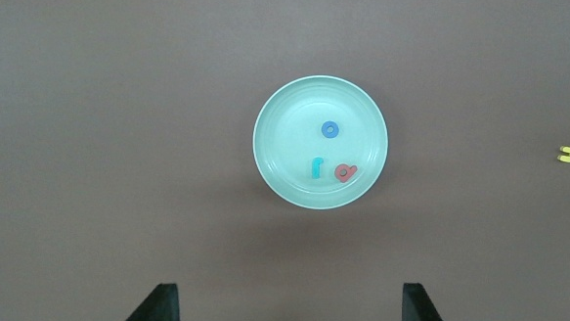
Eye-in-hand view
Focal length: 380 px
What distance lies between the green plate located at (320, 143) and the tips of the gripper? 41.7 cm
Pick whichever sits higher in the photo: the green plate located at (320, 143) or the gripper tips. the green plate located at (320, 143)
